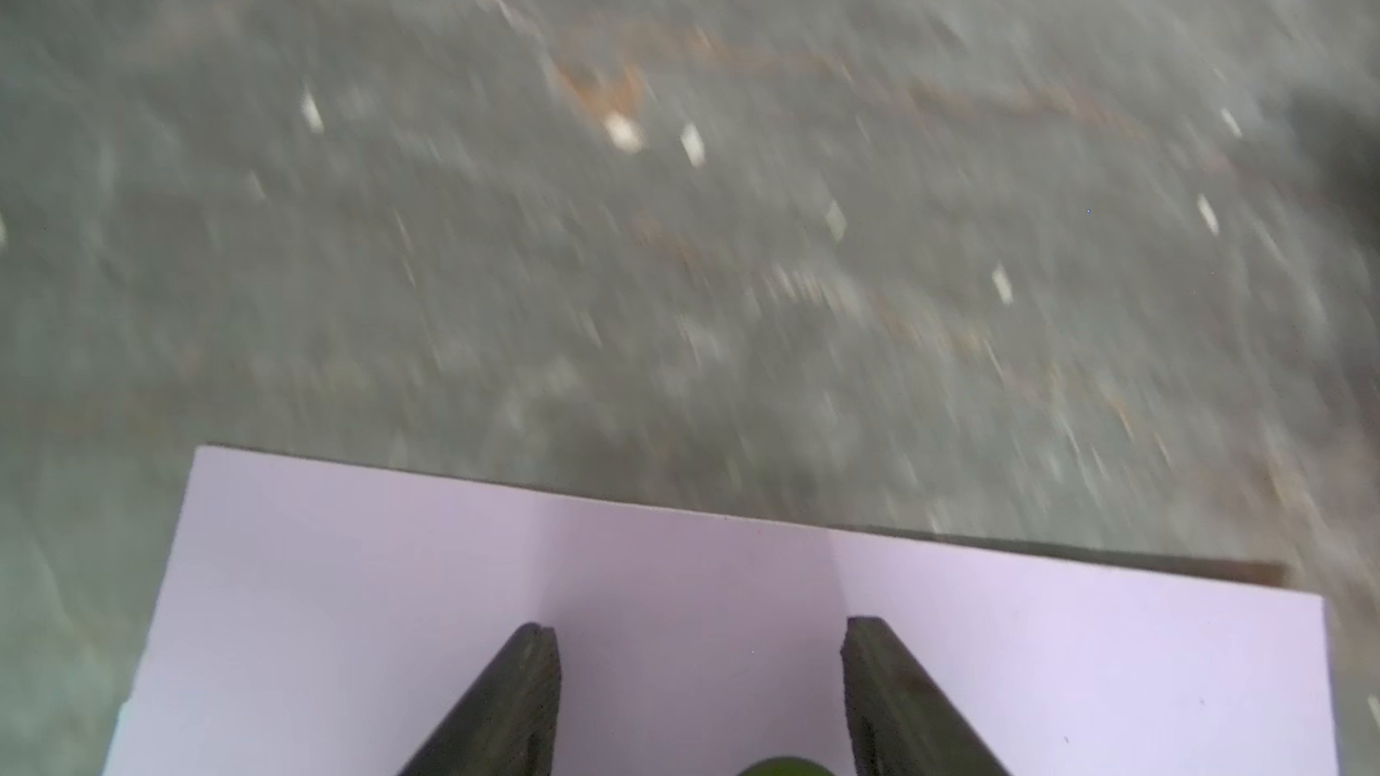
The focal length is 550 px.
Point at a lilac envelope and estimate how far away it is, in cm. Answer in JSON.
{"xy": [325, 600], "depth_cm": 8.9}
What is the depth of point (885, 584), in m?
0.103
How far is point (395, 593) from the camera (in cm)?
9.1
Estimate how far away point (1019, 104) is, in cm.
12.1
